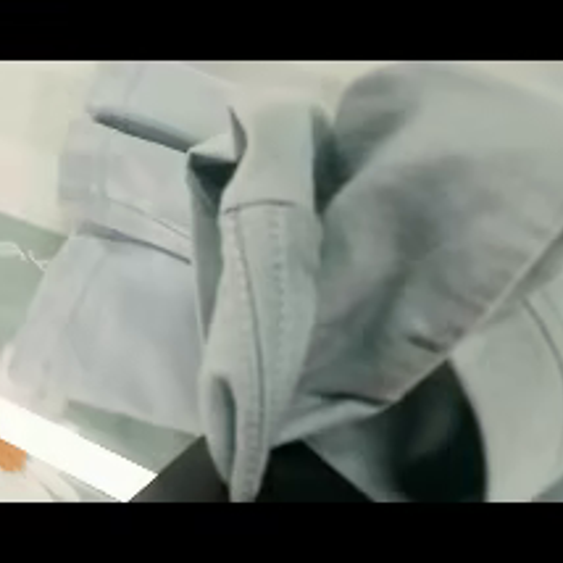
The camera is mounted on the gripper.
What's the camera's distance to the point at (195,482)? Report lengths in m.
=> 0.137 metres
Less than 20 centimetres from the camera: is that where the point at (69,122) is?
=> No
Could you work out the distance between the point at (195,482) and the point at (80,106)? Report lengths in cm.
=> 23.5 centimetres
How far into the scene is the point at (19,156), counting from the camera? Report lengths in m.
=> 0.333 metres
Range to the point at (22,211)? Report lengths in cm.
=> 33.6 centimetres
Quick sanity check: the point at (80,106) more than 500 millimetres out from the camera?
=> No
